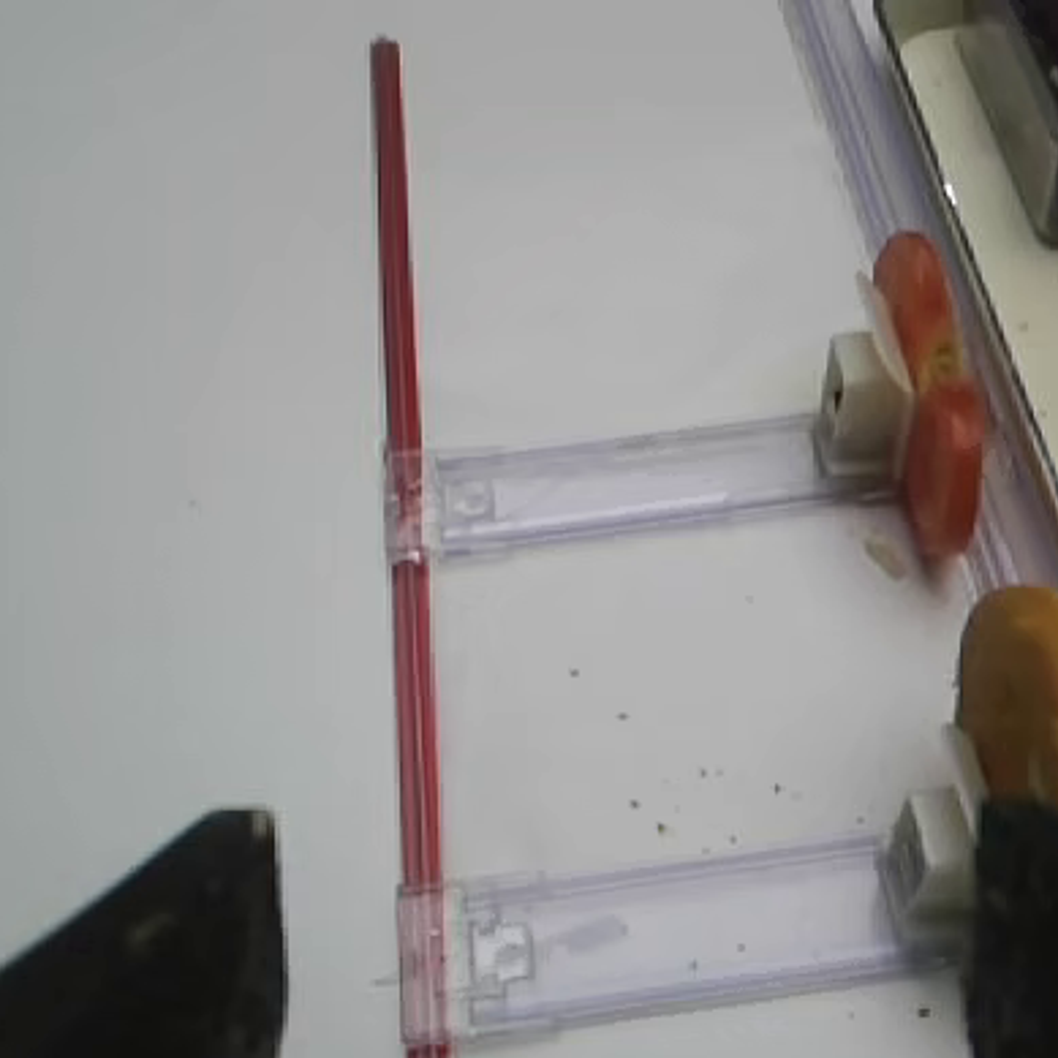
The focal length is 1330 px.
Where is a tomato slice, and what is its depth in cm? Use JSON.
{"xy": [945, 450], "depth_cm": 34.3}
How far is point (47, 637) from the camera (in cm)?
38.5
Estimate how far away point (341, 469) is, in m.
0.412
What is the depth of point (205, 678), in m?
0.376
